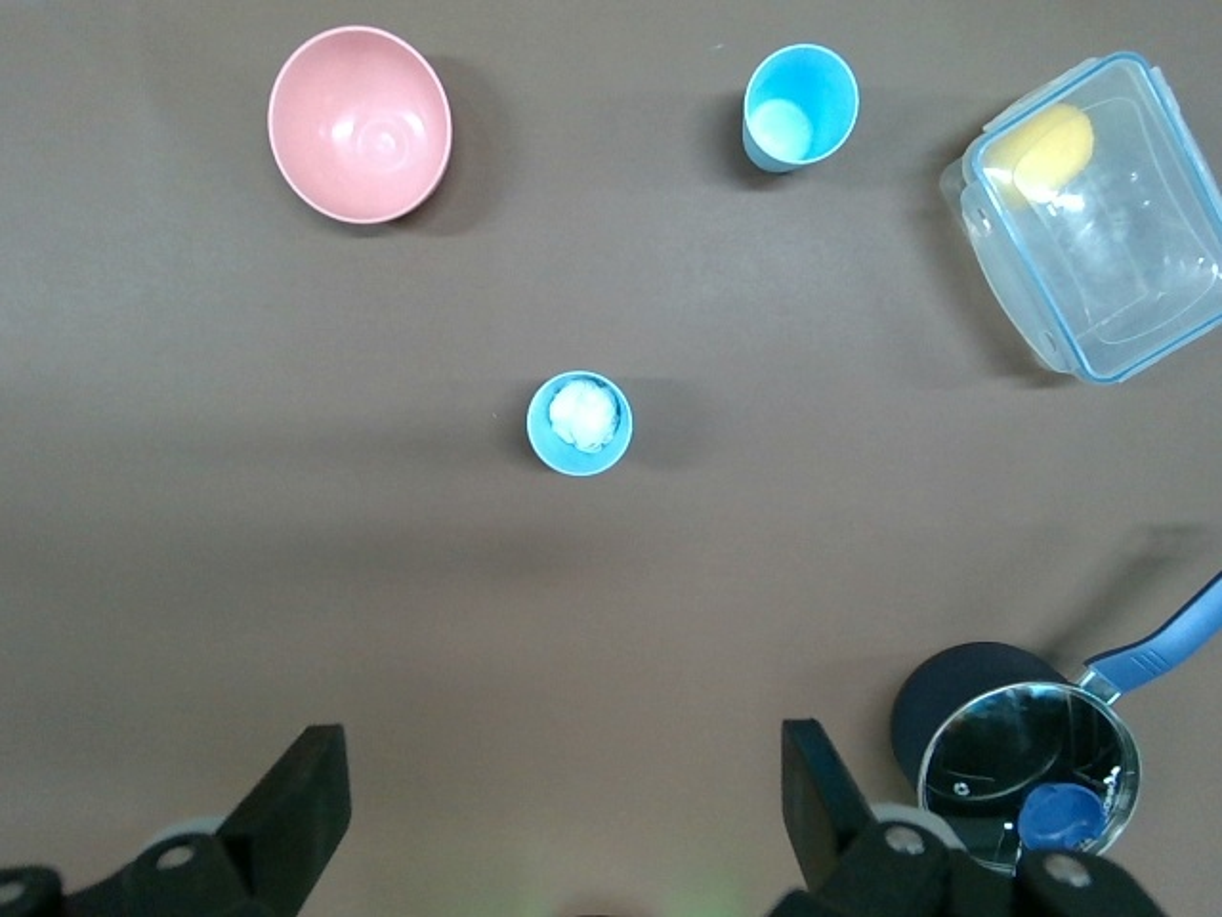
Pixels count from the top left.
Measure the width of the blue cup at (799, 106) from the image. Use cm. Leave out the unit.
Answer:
8.4
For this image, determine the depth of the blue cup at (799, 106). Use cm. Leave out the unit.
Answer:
55.8
